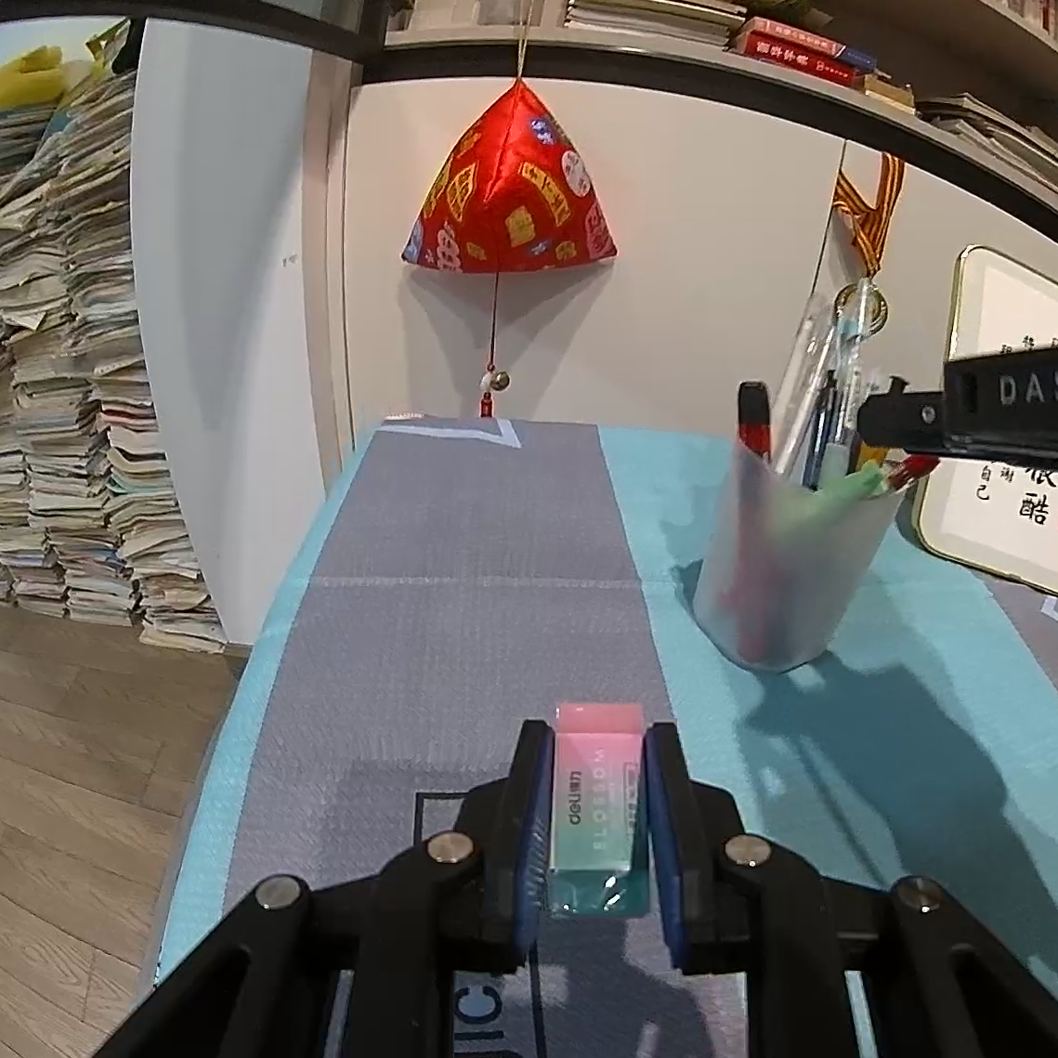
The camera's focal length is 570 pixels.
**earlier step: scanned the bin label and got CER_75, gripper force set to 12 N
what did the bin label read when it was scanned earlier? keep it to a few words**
it read CER_75

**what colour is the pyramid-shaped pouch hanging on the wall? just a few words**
red with gold patches

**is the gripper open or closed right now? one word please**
closed

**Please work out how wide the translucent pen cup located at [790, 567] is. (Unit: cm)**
6.8

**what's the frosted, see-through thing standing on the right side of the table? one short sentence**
it's a cup holding pens and markers.

